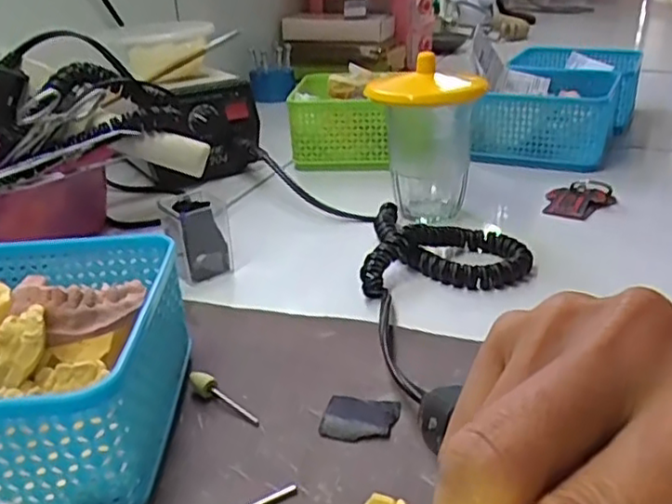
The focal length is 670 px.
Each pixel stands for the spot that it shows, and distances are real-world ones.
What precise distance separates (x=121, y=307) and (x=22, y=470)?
0.303ft

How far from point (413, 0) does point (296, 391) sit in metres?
0.868

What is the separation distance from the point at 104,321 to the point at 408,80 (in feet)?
0.873

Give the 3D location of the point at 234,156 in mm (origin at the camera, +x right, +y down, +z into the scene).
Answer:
(-92, -87, 610)

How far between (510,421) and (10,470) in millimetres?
179

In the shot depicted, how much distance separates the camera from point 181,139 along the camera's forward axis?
0.471m

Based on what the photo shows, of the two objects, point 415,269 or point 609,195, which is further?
point 609,195

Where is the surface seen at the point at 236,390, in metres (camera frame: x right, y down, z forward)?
(-0.047, 0.065, 0.314)

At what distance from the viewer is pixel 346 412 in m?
0.297

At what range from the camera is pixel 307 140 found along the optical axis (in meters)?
0.604

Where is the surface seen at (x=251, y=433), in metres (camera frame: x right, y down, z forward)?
(-0.036, 0.078, 0.289)

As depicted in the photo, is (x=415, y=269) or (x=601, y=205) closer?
(x=415, y=269)

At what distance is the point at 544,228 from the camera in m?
0.491

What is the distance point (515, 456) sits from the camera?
119 mm

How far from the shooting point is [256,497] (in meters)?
0.254

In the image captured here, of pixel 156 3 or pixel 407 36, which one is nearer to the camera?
pixel 156 3

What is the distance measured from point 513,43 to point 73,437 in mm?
1196

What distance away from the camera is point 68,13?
1.985 feet

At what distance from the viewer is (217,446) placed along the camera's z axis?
0.931 ft

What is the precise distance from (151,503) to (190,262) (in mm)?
188

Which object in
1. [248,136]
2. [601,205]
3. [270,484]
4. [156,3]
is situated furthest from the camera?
[156,3]

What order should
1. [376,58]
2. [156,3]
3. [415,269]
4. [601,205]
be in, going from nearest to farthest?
[415,269] < [601,205] < [156,3] < [376,58]

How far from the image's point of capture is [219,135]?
0.585 meters
